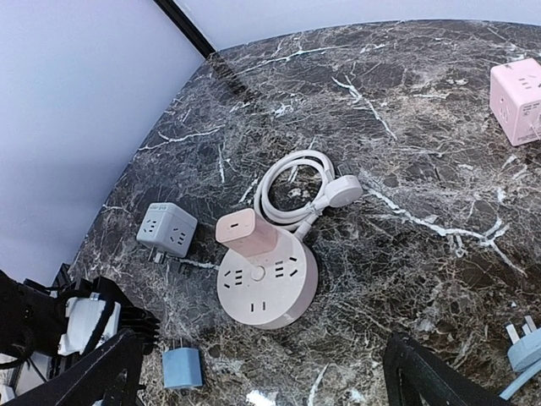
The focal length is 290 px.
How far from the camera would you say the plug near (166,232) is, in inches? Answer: 13.8in.
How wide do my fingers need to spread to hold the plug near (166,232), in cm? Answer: 7.0cm.
